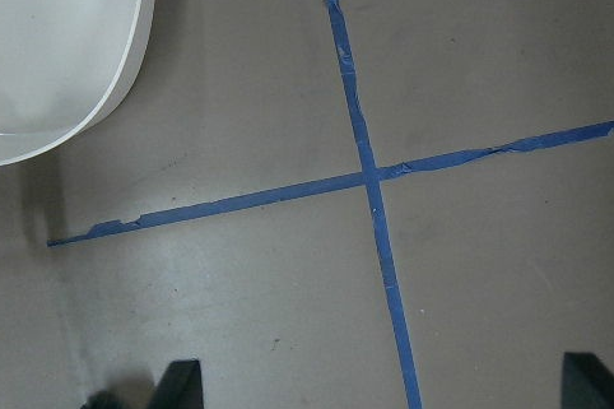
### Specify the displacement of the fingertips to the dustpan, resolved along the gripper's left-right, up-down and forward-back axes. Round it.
Left by 0.23 meters, up by 0.13 meters, forward by 0.29 meters.

